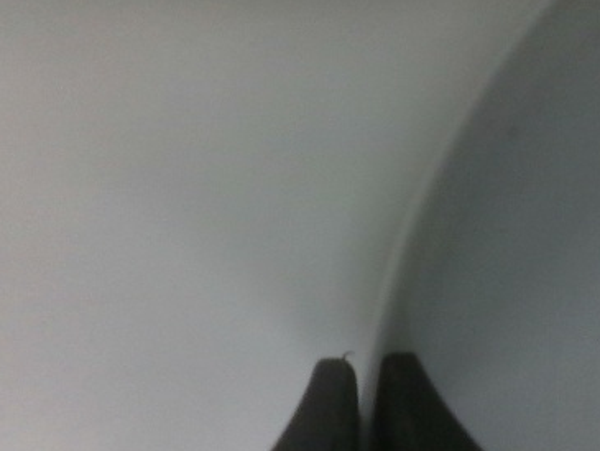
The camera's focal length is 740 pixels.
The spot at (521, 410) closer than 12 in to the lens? yep
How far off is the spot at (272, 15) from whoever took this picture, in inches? around 4.9 in
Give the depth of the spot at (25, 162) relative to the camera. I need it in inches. around 5.0 in
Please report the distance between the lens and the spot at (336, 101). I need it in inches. around 5.1 in
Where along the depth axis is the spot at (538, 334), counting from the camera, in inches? around 5.5 in
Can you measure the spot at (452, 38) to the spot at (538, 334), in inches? around 2.3 in
